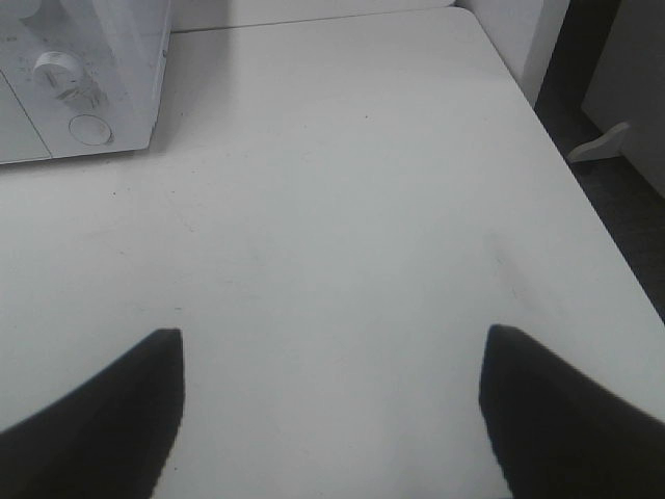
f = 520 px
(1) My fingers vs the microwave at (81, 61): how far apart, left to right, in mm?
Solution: left by 200 mm
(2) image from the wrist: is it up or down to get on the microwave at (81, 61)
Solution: up
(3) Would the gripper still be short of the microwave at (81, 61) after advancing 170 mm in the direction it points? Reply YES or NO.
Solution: YES
